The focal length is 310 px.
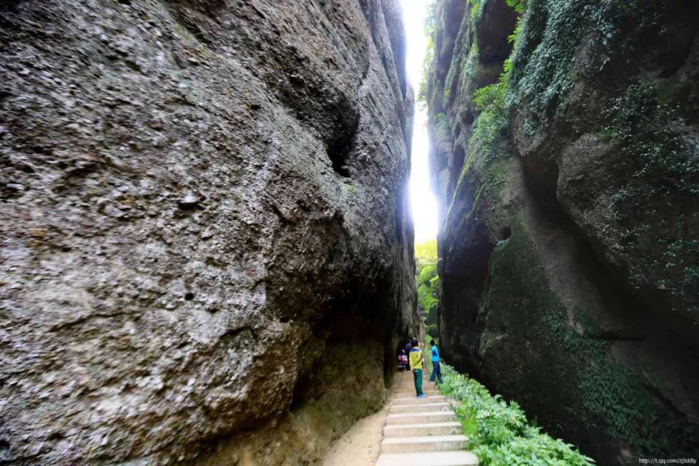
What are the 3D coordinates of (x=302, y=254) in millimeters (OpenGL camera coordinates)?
(-704, -325, -4668)

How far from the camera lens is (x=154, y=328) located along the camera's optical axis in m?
2.72

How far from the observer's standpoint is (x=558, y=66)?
7.95 m

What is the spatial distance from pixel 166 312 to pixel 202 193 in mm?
1313

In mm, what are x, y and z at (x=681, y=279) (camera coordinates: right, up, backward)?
(6090, -862, -5711)

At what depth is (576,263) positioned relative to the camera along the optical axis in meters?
8.38

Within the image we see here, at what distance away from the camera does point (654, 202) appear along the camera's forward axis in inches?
237

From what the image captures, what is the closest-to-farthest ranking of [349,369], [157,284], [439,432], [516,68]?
[157,284] → [439,432] → [349,369] → [516,68]

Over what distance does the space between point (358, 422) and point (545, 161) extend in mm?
8332

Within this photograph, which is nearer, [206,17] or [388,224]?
[206,17]

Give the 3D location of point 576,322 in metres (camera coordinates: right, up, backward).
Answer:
(5.68, -2.24, -7.77)

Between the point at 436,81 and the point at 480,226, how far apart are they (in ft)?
54.5

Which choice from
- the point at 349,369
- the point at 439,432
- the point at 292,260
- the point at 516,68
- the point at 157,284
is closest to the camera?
the point at 157,284

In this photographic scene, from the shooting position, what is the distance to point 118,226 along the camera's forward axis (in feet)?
9.02

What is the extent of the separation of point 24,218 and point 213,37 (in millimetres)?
3483

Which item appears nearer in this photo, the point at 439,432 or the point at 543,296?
the point at 439,432

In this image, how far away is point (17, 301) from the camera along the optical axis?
6.92 ft

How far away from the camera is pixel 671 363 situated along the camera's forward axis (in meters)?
6.57

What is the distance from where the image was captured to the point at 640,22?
6215 mm

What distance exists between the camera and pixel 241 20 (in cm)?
483

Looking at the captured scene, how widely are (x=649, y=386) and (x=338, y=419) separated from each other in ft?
21.4

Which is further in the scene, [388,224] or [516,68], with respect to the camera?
[516,68]

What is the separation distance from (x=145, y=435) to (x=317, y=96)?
18.4 feet
